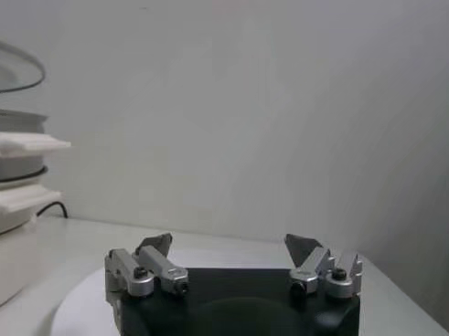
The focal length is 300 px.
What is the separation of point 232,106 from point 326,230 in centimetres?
32.0

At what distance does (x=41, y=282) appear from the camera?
1.257 feet

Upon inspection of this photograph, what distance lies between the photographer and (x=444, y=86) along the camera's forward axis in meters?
0.575

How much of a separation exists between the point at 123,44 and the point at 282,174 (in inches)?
16.58

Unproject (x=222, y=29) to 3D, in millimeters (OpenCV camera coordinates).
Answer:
(-4, -274, 591)

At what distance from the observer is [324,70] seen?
1.923ft

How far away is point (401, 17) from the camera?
1.858 feet

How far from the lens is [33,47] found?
24.50 inches

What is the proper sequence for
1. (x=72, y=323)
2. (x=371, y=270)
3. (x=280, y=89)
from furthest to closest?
(x=280, y=89) → (x=371, y=270) → (x=72, y=323)

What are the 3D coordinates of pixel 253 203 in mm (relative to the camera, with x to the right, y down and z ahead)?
(60, 75, 626)

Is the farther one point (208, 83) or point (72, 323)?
point (208, 83)

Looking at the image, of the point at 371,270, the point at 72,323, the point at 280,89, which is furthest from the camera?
the point at 280,89

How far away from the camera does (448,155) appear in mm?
589

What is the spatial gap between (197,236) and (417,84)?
1.718ft

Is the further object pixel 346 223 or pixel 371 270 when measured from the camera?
pixel 346 223

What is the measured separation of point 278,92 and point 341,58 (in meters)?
0.134

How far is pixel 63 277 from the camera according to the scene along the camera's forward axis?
40.3 cm

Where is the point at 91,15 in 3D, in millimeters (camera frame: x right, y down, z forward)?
(-274, -314, 607)

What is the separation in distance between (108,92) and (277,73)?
13.82 inches

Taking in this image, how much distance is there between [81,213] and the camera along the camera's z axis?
0.653 m

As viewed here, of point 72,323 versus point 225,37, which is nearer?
point 72,323

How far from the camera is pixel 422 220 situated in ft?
1.990

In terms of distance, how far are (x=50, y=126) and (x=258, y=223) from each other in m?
0.495
